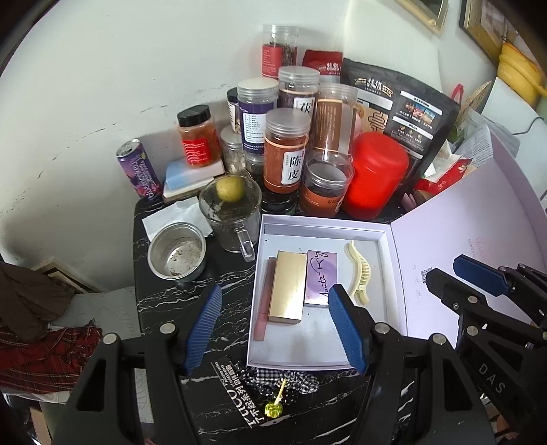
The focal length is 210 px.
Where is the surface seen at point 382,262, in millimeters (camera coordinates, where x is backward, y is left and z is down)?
(-338, -196, 56)

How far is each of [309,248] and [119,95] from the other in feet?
1.447

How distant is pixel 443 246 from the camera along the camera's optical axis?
21.9cm

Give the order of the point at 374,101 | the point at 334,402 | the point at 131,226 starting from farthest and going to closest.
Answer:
1. the point at 131,226
2. the point at 374,101
3. the point at 334,402

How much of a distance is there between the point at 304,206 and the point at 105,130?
41.6 centimetres

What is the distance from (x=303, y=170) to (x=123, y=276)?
0.751 m

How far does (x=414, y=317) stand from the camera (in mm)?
226

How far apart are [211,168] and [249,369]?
1.128 ft

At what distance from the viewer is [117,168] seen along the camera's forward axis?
34.1cm

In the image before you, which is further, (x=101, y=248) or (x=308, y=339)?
(x=101, y=248)

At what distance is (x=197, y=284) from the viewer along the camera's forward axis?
12.69 inches

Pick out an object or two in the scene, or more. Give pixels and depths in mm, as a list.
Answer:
- black marbled table [178,301]: 304 mm
- slim pink bar [264,301]: 296 mm
- black pouch [400,113]: 287 mm
- red canister [376,174]: 294 mm
- yellow fruit [230,188]: 364 mm
- shallow lavender box [319,227]: 341 mm

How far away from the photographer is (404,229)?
291mm

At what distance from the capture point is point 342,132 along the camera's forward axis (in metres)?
0.254

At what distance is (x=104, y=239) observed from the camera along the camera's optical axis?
0.473m

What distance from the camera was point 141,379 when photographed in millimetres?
424

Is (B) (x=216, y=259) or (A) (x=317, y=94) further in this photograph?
(B) (x=216, y=259)

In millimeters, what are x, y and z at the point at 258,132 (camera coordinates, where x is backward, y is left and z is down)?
(-283, 21, -145)
